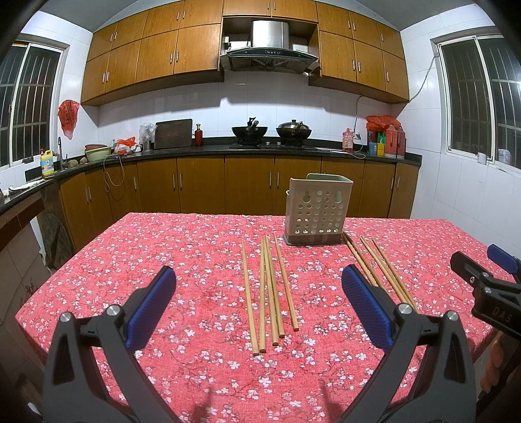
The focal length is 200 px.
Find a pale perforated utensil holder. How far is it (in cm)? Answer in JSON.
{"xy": [317, 210], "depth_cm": 39.0}
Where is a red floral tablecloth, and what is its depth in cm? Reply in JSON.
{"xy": [162, 244], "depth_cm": 39.5}
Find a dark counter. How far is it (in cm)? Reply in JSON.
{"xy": [260, 150], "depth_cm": 142.8}
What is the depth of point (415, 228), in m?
0.50
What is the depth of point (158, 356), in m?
0.16
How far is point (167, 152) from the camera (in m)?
1.48
